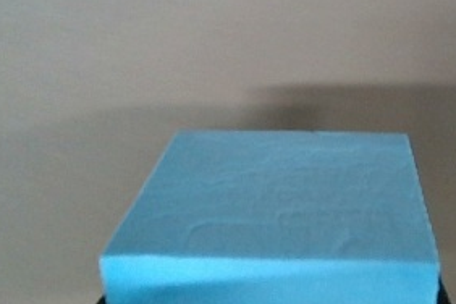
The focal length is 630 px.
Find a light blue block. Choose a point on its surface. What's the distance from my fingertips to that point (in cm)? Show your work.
Where the fingertips would meet: pixel (284, 302), depth ≈ 16.4 cm
Light blue block: pixel (270, 267), depth ≈ 11.6 cm
Forward = object depth - fingertip depth = 11.6 - 16.4 = -4.8 cm
Right of the fingertips ≈ 0.1 cm
Down from the fingertips ≈ -2.5 cm
Straight-line distance = √(forward² + right² + down²) = √((-4.8)² + 0.1² + (-2.5)²) = 5.4 cm
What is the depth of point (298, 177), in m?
0.143
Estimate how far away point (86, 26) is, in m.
0.211
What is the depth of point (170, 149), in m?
0.154
